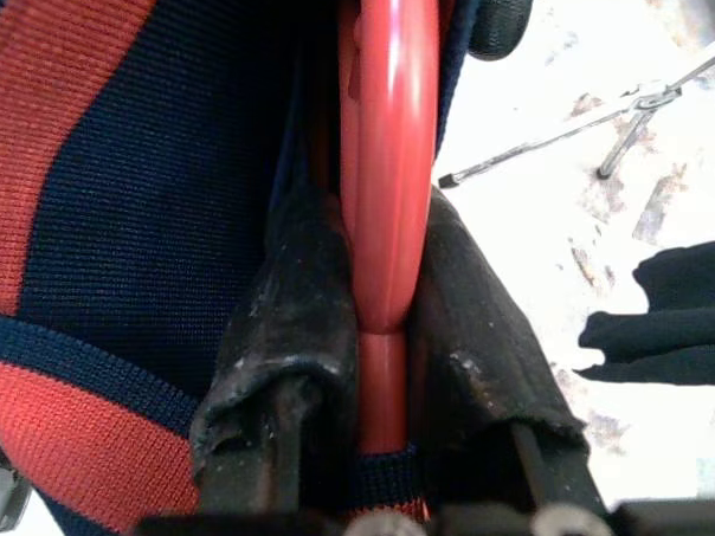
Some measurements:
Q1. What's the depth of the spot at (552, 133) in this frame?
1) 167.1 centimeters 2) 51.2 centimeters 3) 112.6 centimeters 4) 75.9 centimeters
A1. 4

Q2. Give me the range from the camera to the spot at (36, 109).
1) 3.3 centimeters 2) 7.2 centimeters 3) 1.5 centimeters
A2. 2

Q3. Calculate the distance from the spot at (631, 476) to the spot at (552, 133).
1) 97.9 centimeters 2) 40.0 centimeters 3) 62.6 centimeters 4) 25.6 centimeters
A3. 3

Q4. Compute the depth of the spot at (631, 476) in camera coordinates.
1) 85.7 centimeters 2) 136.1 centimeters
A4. 1

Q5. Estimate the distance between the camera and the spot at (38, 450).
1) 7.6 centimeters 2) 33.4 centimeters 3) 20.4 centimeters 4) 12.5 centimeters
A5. 1

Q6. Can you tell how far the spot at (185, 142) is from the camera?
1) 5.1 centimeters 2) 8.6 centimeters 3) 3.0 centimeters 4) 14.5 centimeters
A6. 2

